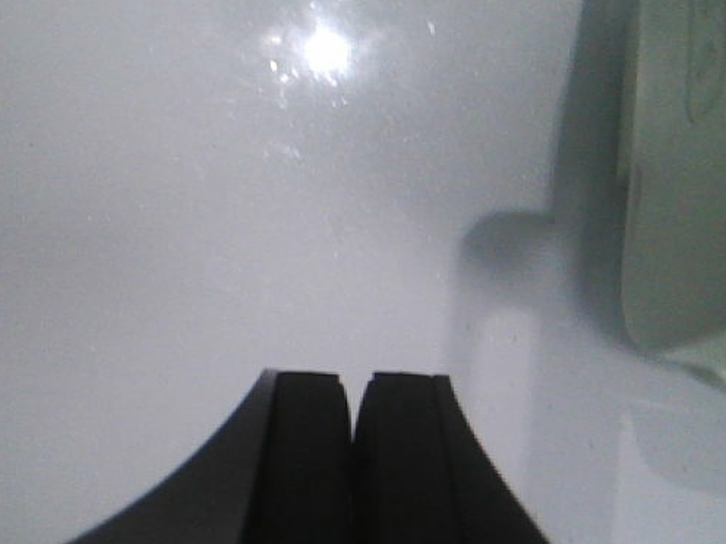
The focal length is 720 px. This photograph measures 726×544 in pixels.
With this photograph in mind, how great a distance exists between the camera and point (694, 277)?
9.37 inches

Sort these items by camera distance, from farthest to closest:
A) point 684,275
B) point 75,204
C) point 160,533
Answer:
point 75,204
point 684,275
point 160,533

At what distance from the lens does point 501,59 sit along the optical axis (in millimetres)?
369

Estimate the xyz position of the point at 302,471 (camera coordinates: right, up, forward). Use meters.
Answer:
(-0.008, -0.025, 0.090)

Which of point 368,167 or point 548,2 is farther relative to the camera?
point 548,2

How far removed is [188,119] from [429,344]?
15.9 cm

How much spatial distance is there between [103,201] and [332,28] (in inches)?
5.61

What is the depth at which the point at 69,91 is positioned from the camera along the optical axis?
344 millimetres

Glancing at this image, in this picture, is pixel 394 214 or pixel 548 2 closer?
pixel 394 214

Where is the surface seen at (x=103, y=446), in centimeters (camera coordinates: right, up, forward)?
(-11.2, -7.6, 31.2)

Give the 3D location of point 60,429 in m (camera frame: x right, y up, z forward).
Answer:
(-0.131, -0.068, 0.312)

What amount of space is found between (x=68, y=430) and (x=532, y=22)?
300mm

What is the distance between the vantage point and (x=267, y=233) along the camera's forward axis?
13.33 inches

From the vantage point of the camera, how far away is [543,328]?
1.122 feet

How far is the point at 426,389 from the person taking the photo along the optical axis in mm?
111

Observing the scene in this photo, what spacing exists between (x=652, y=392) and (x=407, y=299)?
0.401 feet

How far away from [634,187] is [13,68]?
0.950 ft

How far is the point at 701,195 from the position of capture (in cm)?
23.4

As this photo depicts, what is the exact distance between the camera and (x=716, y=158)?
22.7 centimetres

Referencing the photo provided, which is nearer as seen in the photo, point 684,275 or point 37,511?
point 684,275

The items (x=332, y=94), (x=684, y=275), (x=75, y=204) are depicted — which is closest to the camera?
(x=684, y=275)

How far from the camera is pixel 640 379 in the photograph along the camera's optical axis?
34.1 centimetres

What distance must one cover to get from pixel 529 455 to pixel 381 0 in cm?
23.7
